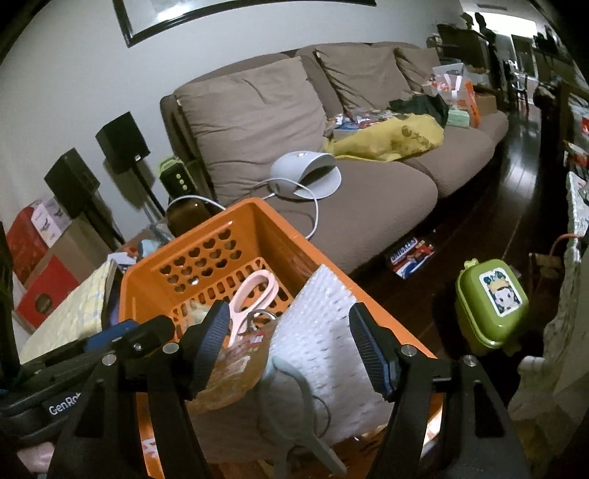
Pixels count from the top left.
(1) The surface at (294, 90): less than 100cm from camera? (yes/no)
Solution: yes
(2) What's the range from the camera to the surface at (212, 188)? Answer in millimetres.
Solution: 751
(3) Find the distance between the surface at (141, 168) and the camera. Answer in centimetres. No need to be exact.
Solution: 88
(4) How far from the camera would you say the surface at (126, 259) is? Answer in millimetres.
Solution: 645
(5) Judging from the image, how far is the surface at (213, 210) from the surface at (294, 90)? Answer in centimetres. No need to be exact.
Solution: 68
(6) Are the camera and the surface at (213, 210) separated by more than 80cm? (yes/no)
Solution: no
